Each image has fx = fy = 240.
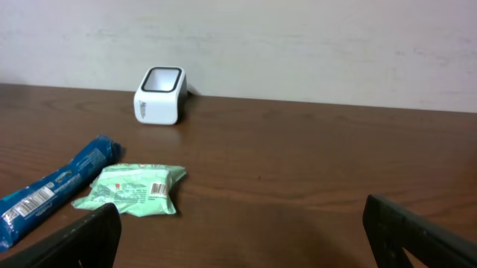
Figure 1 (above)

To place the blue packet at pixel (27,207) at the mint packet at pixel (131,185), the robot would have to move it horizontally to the right in the image.
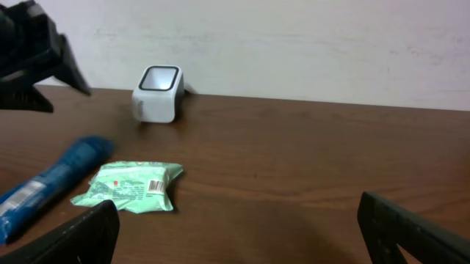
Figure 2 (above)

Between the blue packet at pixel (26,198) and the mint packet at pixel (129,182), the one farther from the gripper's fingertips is the blue packet.
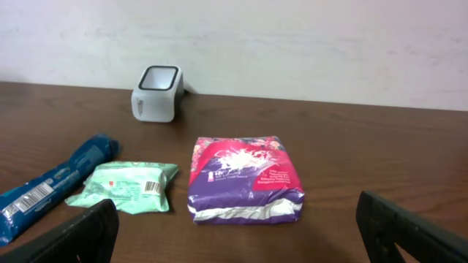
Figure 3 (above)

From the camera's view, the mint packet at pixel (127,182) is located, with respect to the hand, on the left.
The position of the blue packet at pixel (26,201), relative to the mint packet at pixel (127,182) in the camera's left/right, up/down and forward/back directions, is 4 inches left, 1 inch down and 1 inch back.
